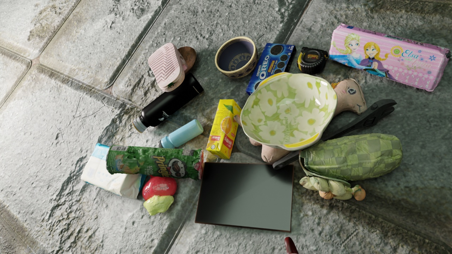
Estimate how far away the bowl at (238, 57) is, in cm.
84.8
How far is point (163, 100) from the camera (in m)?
0.858
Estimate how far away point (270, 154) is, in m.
0.685
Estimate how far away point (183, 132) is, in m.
0.815
